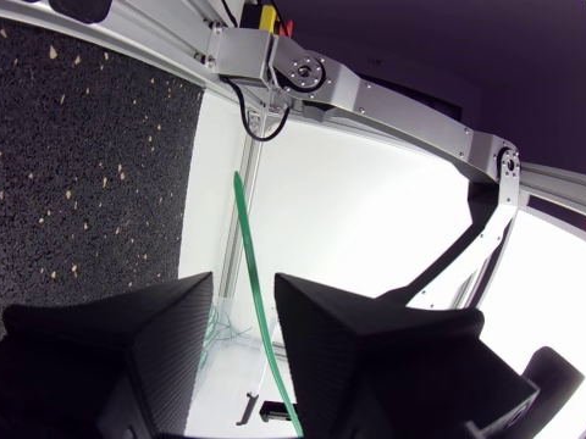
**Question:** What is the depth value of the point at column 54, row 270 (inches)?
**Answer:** That's 5.2 inches.

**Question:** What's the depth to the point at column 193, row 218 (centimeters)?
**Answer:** 42.4 centimeters from the camera.

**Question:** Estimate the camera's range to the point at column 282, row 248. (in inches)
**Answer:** Roughly 30.4 inches from the viewpoint.

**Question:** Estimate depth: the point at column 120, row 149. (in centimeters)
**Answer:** Around 18.1 centimeters.

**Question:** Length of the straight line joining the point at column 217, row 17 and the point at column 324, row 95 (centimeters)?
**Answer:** Roughly 14.3 centimeters.

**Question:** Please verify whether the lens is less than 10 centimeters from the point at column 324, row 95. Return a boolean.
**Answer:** false

